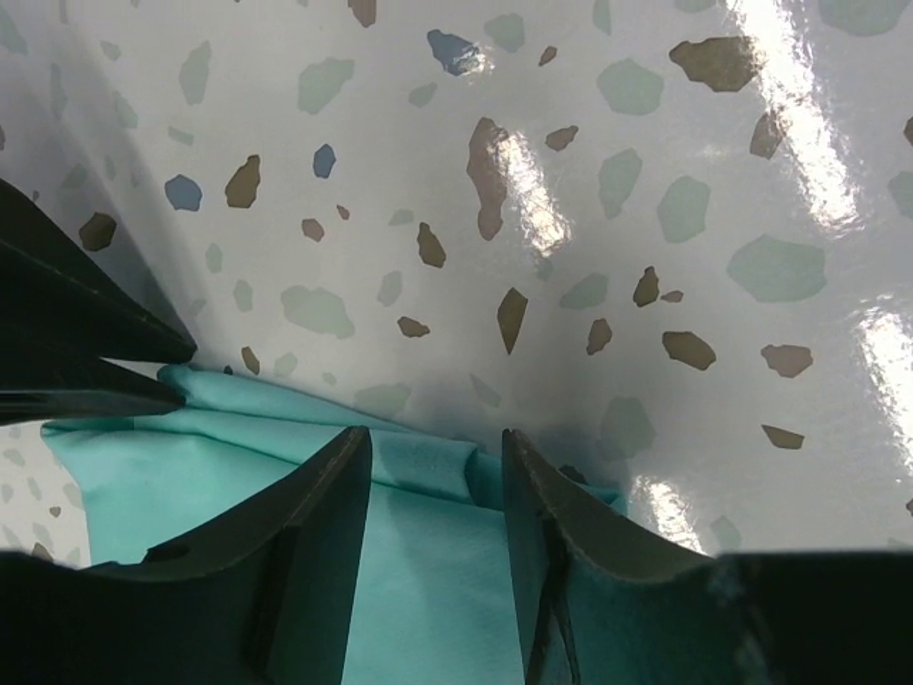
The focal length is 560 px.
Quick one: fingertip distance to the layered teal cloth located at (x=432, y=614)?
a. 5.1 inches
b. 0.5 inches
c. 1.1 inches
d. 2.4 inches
d.
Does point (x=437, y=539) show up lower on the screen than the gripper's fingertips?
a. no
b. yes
b.
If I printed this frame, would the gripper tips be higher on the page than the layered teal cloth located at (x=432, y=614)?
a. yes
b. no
a.
